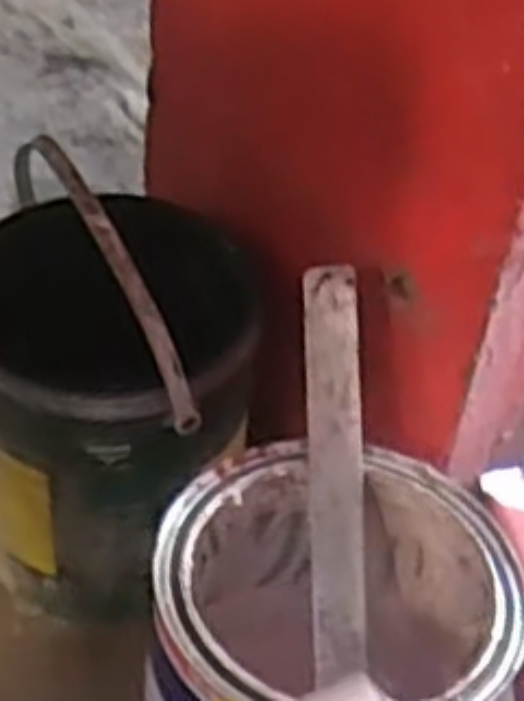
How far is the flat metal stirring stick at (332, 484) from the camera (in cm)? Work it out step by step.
Endpoints: (327, 266), (343, 700)
Real size ~ 21.1 cm
Apparent size = sqrt((343 - 327)**2 + (700 - 266)**2) = 434 px
Focal length ~ 1290 px
Distance from the camera = focal length * real size / apparent size = 1290 * 21.1 / 434 = 62.7 cm
